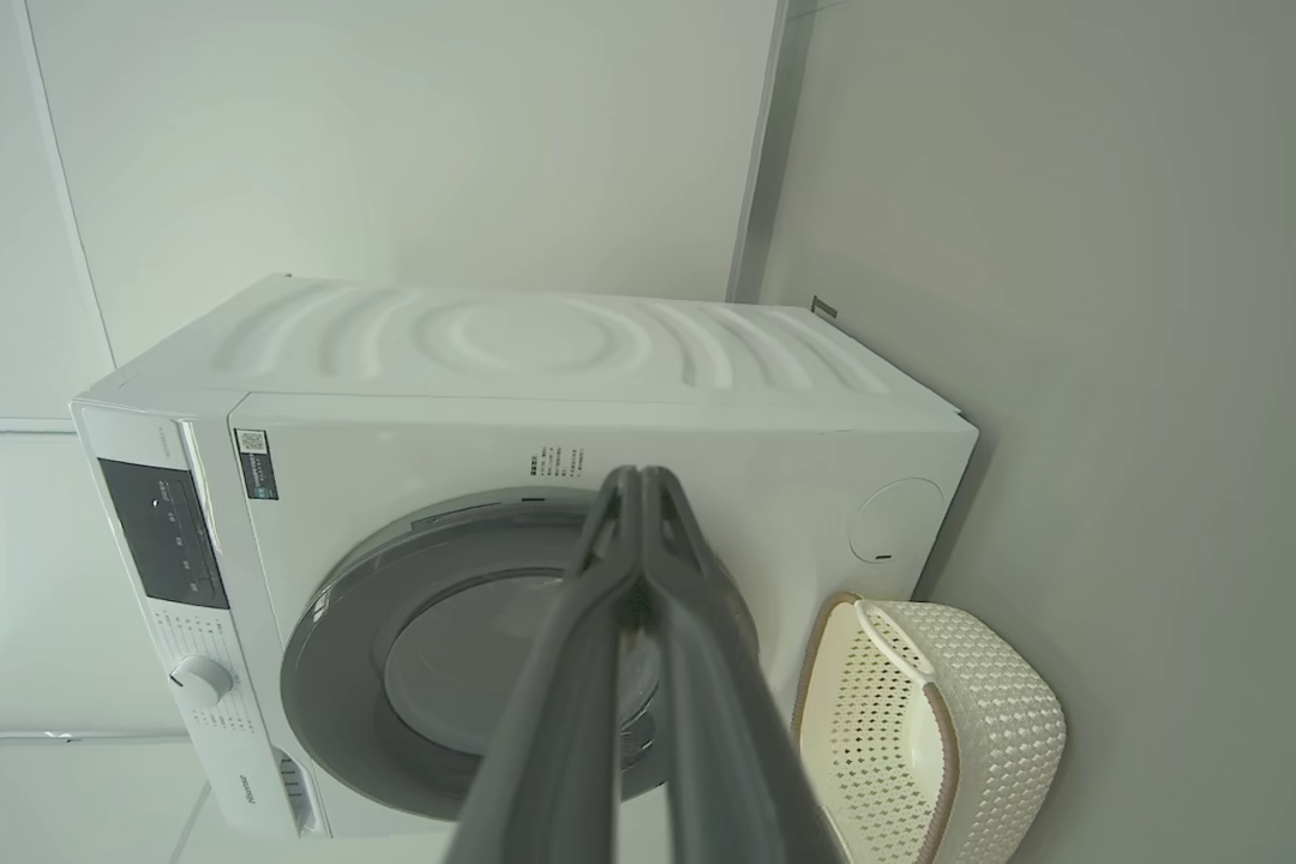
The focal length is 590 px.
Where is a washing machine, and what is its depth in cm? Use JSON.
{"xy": [361, 439], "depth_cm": 48.5}
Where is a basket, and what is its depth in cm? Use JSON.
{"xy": [889, 757], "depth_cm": 68.6}
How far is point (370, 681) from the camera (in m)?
0.581
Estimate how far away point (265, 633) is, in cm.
55.6
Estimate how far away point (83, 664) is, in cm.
134.0
